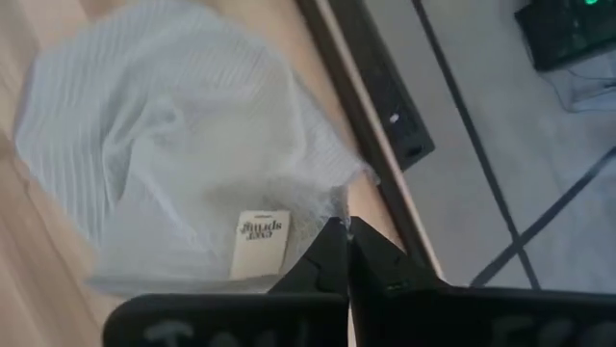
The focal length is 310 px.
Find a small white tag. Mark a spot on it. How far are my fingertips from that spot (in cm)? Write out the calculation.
Where the fingertips would meet: at (339, 228), depth ~ 10.9 cm
Small white tag: at (262, 231), depth ~ 33.1 cm
Forward = object depth - fingertip depth = 33.1 - 10.9 = 22.2 cm
Right of the fingertips ~ -6.0 cm
Down from the fingertips ~ 4.1 cm
Distance = sqrt(forward**2 + right**2 + down**2) = sqrt(22.2**2 + (-6.0)**2 + 4.1**2) = 23.4 cm
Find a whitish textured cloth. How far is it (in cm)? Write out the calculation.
Position in the image: (176, 135)
Edge pixels: (71, 217), (297, 83)
Size in the image = sqrt((297 - 71)**2 + (217 - 83)**2) = 263 px
True size ~ 26.3 cm
Distance = focal length * true size / size in the image = 310 * 26.3 / 263 = 31.0 cm
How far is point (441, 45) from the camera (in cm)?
177.9
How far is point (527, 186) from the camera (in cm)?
195.1
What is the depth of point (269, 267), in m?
0.328
